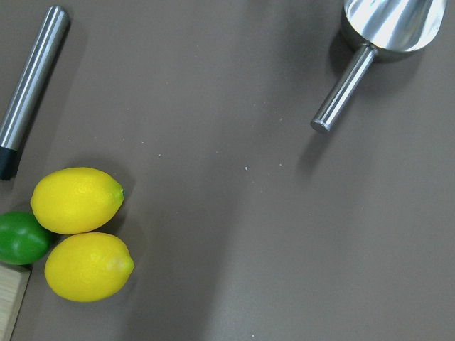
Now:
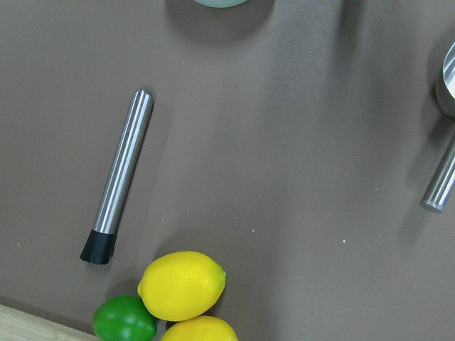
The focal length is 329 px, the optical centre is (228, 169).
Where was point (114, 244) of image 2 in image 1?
[19, 161]
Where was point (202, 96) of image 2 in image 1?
[119, 19]
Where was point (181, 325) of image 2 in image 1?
[72, 237]
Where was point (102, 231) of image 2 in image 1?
[3, 145]
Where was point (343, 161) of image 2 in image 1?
[252, 91]
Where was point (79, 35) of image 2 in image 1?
out of view
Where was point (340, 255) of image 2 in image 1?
[241, 181]
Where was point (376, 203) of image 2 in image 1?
[280, 133]
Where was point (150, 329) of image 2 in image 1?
[41, 241]
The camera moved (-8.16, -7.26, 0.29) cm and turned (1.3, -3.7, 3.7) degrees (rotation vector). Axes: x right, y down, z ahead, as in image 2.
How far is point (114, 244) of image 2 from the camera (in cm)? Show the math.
In image 1: (19, 161)
Lens distortion: small
Without the rotation = (19, 161) rotated by (-1.3, 3.7, -3.7) degrees = (48, 181)
Parallax in x = 48 - 114 = -66 px
Pixels from centre = 48 - 228 = -180 px
Depth = (focal length · move right - pixels from centre · move ahead) / parallax = (329 · (-8.16) - (-180) · 0.29) / (-66) = (-2684.64 - (-52.2)) / (-66) = -2632.44 / (-66) = 39.9 cm
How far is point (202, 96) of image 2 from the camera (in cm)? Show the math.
In image 1: (119, 19)
Lens distortion: small
Without the rotation = (119, 19) rotated by (-1.3, 3.7, -3.7) degrees = (134, 37)
Parallax in x = 134 - 202 = -68 px
Pixels from centre = 134 - 228 = -94 px
Depth = (focal length · move right - pixels from centre · move ahead) / parallax = (329 · (-8.16) - (-94) · 0.29) / (-68) = (-2684.64 - (-27.26)) / (-68) = -2657.38 / (-68) = 39.1 cm
